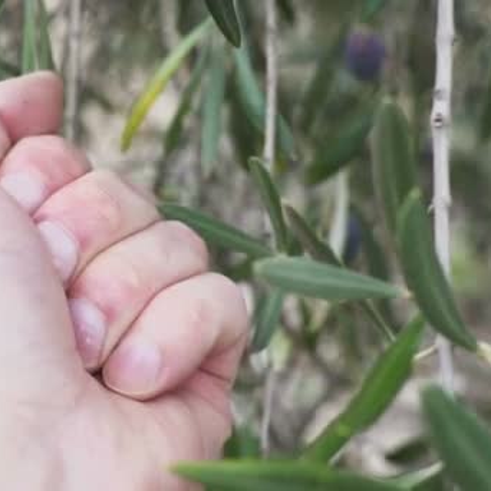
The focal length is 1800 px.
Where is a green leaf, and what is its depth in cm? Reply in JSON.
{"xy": [428, 273], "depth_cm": 46.0}
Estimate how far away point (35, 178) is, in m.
0.667
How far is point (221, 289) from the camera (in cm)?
65.4
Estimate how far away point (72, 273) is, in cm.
64.7
